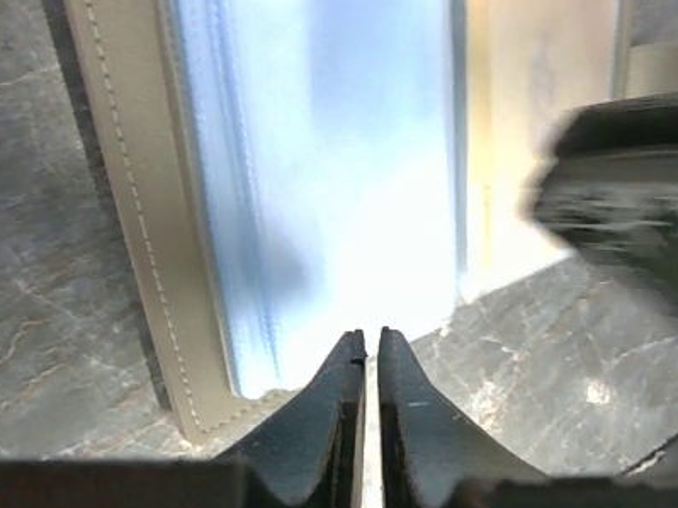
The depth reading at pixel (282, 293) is 15.5cm.
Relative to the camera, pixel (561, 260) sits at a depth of 22.5cm.
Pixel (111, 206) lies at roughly 13.5cm from the camera.
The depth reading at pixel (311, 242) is 15.4cm.
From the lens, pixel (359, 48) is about 14.5cm away.
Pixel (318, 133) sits 14.5cm from the camera.
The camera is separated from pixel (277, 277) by 15.3cm.
